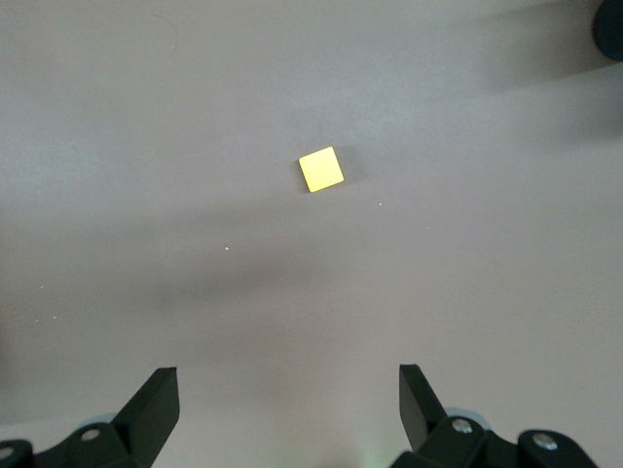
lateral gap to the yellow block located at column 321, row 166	right by 25mm
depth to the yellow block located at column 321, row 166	515mm
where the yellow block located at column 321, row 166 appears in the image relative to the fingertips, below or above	above
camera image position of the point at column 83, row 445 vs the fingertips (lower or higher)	lower
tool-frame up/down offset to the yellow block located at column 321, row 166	up by 113mm
